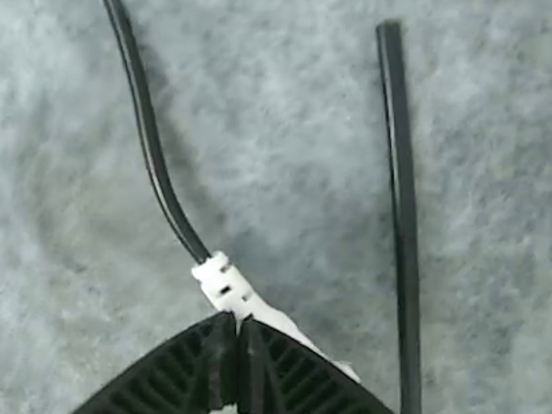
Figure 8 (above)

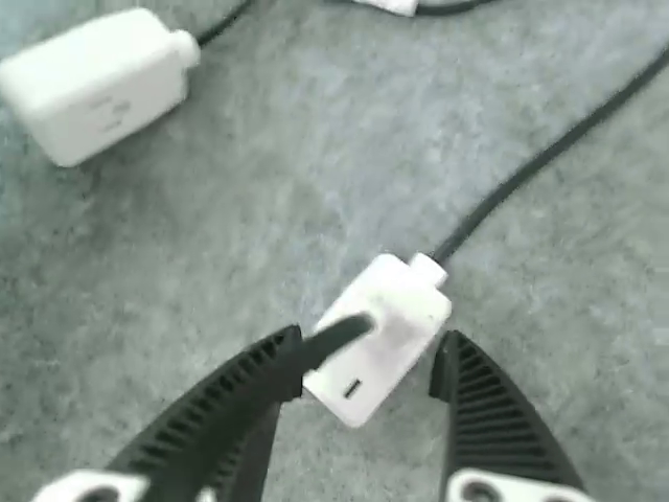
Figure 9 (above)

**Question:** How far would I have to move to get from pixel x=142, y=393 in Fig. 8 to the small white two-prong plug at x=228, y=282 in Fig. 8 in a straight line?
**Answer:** Somewhere around 1.3 inches.

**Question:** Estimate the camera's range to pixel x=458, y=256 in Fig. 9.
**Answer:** I'd estimate 6.6 inches.

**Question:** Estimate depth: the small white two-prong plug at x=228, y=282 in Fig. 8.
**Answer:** Looks like 5.1 inches.

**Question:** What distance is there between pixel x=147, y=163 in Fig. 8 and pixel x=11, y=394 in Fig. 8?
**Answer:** That's roughly 2.5 inches.

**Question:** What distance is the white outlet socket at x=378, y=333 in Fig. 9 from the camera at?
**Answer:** 5.8 inches, roughly.

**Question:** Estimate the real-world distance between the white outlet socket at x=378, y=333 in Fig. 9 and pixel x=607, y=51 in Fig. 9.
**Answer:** 5.3 inches or so.

